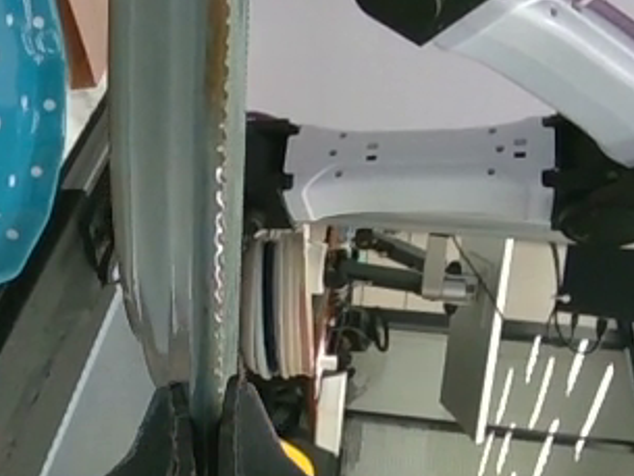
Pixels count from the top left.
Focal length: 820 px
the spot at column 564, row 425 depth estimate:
483.7 centimetres.
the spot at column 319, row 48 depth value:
94.4 centimetres.
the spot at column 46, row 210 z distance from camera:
48.1 centimetres.
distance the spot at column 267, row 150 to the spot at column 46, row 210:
21.5 centimetres.
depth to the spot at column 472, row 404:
129.9 centimetres.
